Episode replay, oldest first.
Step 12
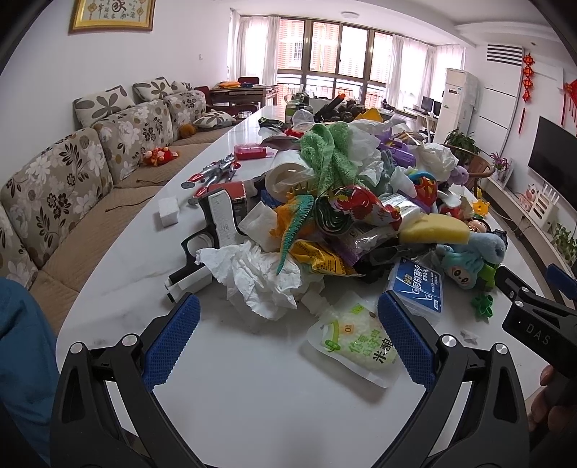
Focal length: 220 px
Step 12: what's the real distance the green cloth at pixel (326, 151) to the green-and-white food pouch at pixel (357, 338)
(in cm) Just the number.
20.8
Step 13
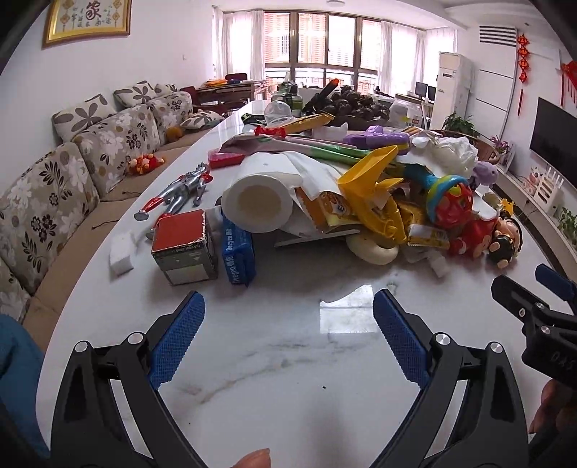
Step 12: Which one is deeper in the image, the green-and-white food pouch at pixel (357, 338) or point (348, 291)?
point (348, 291)
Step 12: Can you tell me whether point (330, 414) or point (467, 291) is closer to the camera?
point (330, 414)
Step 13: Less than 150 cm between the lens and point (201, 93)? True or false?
false
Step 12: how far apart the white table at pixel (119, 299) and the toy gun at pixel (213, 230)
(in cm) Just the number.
14.5
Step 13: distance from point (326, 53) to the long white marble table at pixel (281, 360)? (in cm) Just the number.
487.9
